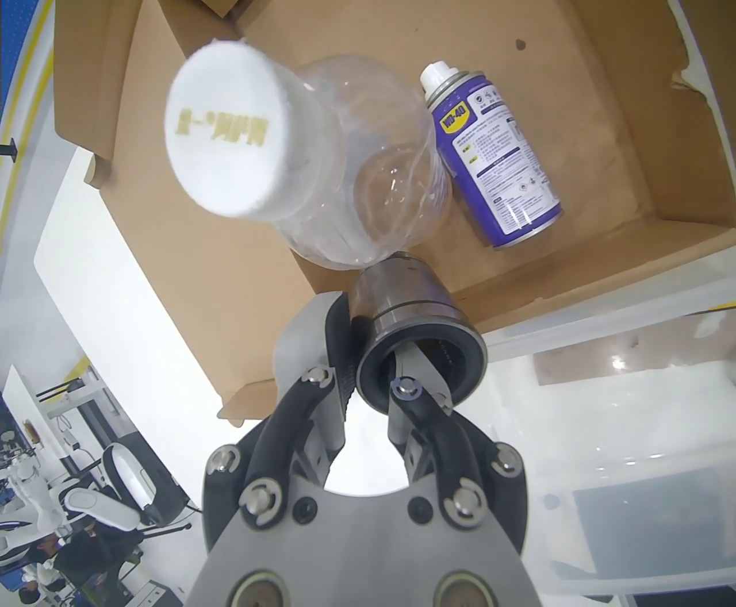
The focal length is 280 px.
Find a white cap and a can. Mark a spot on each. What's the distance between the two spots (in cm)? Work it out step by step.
White cap: at (435, 72), depth: about 15.0 cm
Can: at (497, 171), depth: about 14.7 cm
Offset across the image: about 6.8 cm
Depth offset = 15.0 - 14.7 = 0.3 cm
Distance = sqrt(offset across the image^2 + depth offset^2) = sqrt(6.8^2 + 0.3^2) = 6.8 cm
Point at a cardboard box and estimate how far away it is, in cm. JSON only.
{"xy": [627, 144], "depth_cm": 15.2}
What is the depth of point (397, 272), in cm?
13.6
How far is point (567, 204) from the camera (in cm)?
17.5
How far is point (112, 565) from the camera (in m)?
1.984
